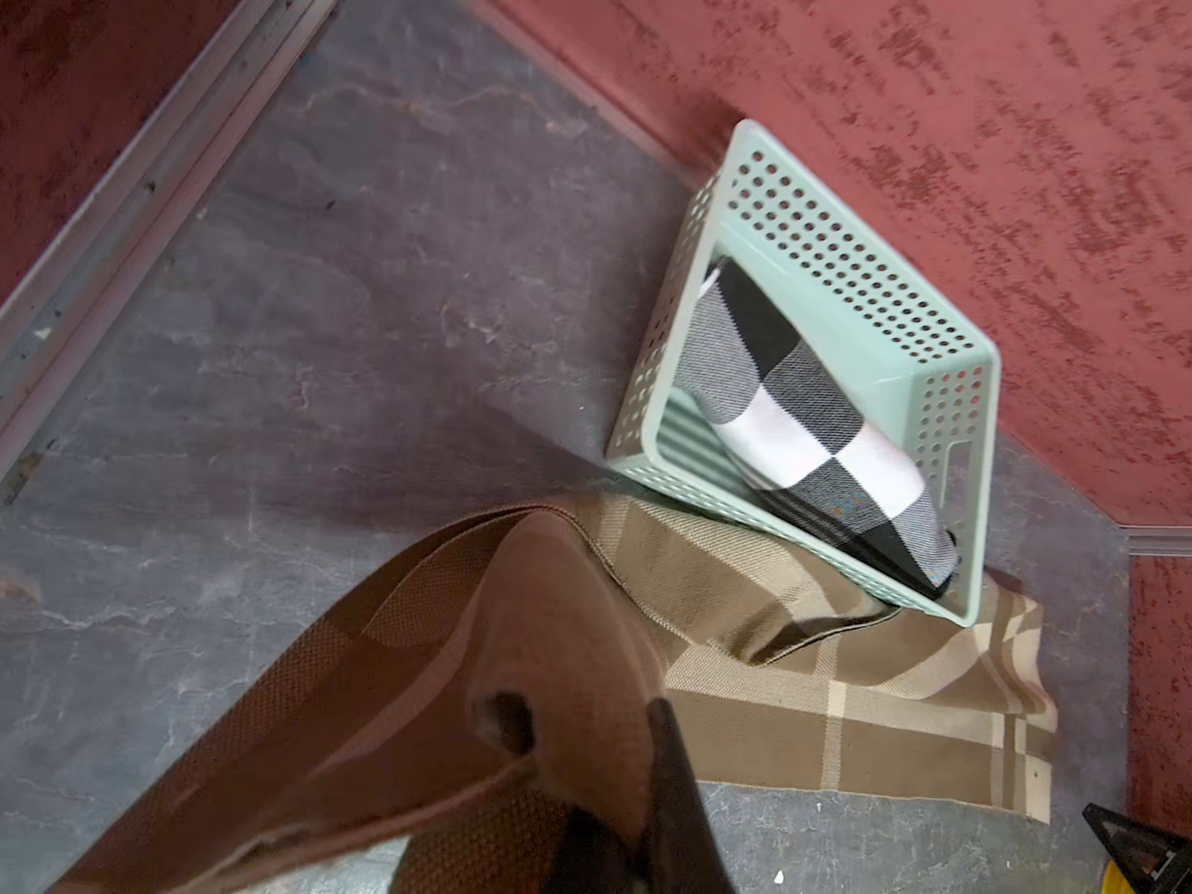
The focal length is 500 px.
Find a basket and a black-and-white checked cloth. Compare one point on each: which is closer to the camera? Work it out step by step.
Basket: pixel (915, 364), depth: about 53.1 cm
Black-and-white checked cloth: pixel (831, 476), depth: about 38.3 cm
Comparison: 38.3 < 53.1
Closer: black-and-white checked cloth
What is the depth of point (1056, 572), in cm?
65.0
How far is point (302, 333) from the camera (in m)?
0.286
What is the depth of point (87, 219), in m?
0.274
